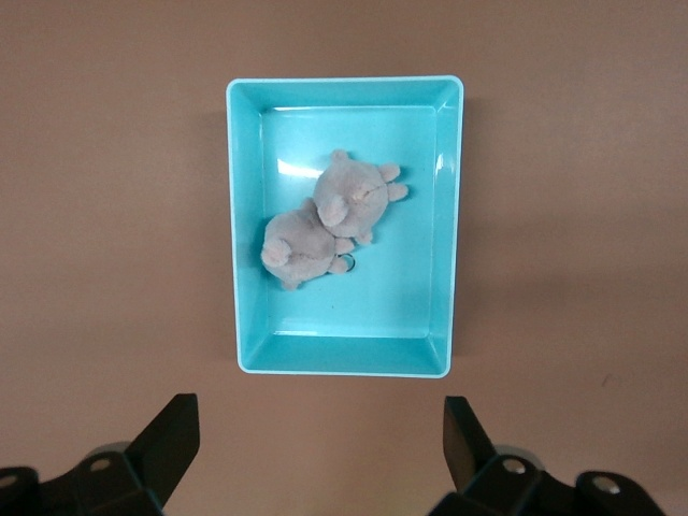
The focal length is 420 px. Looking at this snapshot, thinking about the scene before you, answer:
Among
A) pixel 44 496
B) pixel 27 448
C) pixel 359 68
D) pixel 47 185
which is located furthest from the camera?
pixel 27 448

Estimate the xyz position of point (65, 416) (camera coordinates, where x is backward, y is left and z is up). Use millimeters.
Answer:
(-616, 422, -230)

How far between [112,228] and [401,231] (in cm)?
39.0

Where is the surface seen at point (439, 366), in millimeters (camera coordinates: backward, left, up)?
(-483, -106, -120)

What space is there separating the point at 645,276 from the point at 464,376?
0.876 ft

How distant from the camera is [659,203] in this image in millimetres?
519

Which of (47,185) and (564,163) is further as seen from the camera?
(47,185)

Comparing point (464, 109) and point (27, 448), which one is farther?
point (27, 448)

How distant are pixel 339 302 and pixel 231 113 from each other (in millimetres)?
270

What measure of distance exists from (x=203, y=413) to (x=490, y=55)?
61.5 centimetres

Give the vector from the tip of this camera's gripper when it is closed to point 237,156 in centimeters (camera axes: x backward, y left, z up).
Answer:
(-28.9, 11.0, 17.8)

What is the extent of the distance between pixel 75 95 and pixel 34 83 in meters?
0.054

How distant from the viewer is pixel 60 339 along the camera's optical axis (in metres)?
0.594

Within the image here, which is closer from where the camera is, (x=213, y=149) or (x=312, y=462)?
(x=213, y=149)

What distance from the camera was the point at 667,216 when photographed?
1.710ft

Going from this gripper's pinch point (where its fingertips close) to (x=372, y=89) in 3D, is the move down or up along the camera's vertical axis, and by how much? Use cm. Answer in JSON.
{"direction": "up", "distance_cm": 25.0}

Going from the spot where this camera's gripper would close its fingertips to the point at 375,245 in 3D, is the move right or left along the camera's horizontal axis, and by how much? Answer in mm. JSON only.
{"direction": "right", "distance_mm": 47}

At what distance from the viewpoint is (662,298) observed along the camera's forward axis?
540mm

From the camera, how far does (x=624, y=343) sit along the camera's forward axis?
553mm

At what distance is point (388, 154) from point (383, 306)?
200mm

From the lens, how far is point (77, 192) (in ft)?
1.822

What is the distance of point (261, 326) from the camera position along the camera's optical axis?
1.789 ft

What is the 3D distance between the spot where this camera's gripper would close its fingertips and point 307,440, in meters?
0.482

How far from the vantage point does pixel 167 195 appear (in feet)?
1.806

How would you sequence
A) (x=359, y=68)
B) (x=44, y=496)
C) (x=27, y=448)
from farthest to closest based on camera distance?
(x=27, y=448) > (x=359, y=68) > (x=44, y=496)

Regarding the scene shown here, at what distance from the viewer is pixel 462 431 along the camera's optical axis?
124mm

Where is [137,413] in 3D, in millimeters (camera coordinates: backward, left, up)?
(-610, 310, -222)
